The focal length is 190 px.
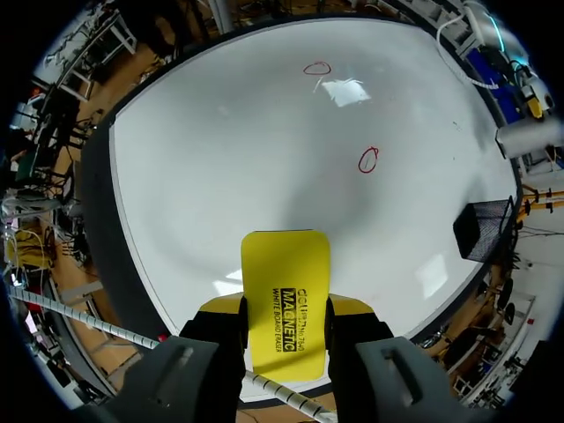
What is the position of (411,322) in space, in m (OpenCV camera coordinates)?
(0.188, 0.160, 0.197)

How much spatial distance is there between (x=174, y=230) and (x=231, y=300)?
16.2cm

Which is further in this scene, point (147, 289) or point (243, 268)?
point (147, 289)

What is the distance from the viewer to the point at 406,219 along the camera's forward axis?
0.201m

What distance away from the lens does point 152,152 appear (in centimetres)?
20.5

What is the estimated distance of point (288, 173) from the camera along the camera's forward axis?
0.203m

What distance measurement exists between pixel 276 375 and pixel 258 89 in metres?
0.298

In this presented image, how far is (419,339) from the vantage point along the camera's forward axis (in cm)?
19.7

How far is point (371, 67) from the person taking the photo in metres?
0.207

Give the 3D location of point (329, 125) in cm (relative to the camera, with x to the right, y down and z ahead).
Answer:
(5.2, -11.0, 20.4)

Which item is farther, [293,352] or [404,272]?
[404,272]

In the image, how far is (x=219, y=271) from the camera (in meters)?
0.200

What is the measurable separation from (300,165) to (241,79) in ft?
0.522

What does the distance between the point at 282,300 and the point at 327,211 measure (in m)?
0.130

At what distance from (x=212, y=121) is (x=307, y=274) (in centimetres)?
21.8

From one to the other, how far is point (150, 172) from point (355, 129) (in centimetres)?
28.1

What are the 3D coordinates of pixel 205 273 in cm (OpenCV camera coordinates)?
(-9.6, 6.9, 20.0)

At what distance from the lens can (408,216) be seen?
0.201 metres

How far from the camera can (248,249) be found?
9.3cm

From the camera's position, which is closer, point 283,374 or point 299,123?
point 283,374

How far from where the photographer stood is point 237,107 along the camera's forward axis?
8.10 inches
